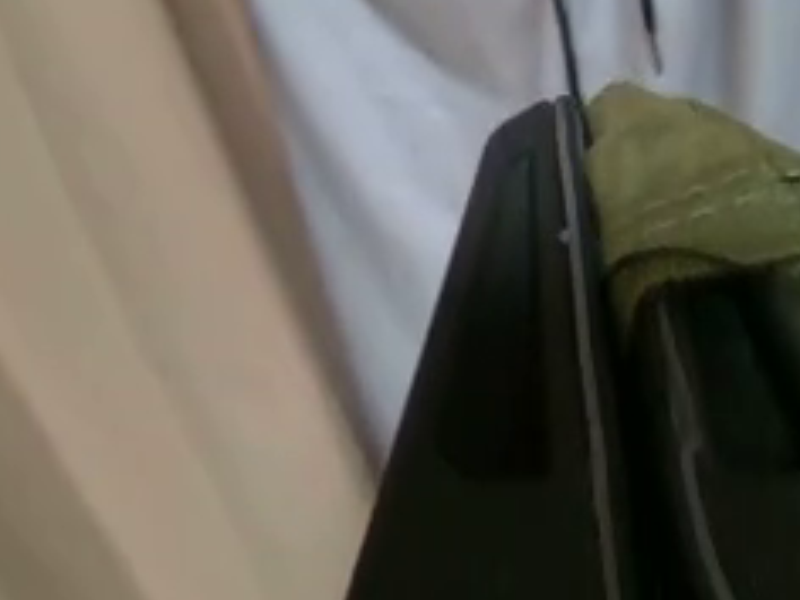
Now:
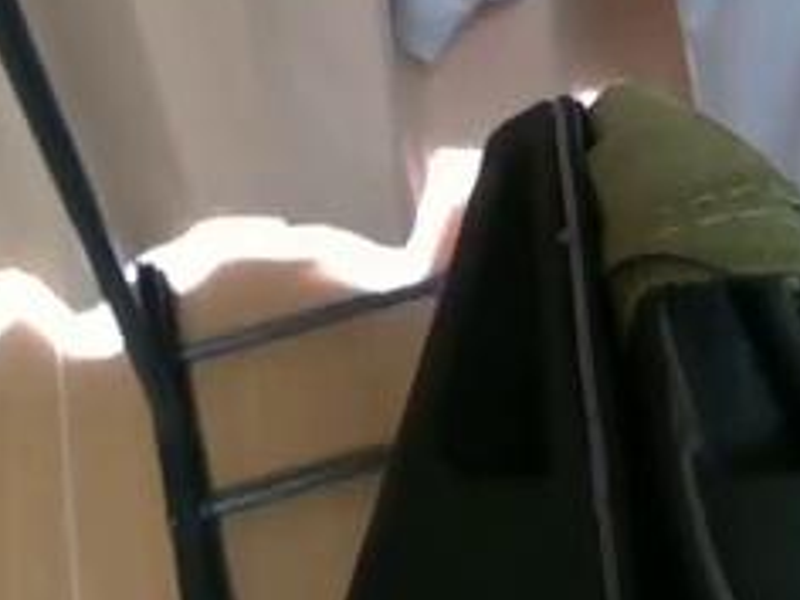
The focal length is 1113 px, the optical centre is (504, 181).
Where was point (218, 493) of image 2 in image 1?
out of view
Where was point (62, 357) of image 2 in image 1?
out of view
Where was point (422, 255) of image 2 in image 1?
out of view
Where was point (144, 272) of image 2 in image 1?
out of view
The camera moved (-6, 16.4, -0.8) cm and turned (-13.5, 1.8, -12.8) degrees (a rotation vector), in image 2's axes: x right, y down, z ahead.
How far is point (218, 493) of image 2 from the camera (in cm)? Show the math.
Same point in image 1: out of view, so can't triangulate
Estimated depth ~ 95.0 cm
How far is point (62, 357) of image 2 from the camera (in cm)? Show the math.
Same point in image 1: out of view, so can't triangulate
Estimated depth ~ 107.1 cm
